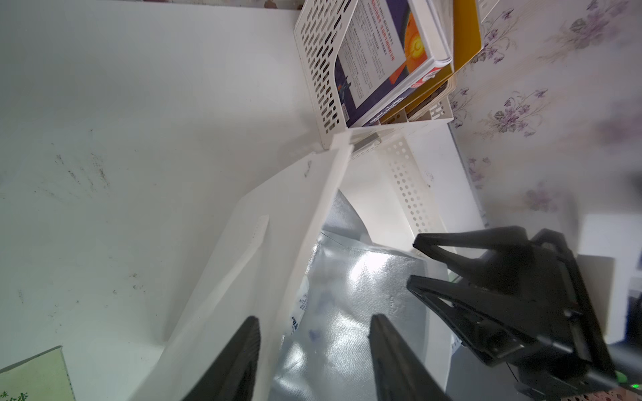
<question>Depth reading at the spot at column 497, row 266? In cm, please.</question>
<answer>The depth of the spot at column 497, row 266 is 18.8cm.</answer>
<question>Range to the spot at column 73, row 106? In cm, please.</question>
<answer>Seen from the camera, the spot at column 73, row 106 lies at a depth of 31.4cm.</answer>
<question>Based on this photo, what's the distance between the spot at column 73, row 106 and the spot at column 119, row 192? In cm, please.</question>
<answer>From the spot at column 73, row 106 to the spot at column 119, row 192 it is 12.7cm.</answer>
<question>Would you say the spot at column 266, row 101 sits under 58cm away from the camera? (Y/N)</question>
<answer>Y</answer>
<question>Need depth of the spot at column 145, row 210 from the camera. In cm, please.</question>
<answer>The depth of the spot at column 145, row 210 is 32.9cm.</answer>
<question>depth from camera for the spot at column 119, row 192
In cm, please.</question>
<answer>The depth of the spot at column 119, row 192 is 32.0cm.</answer>
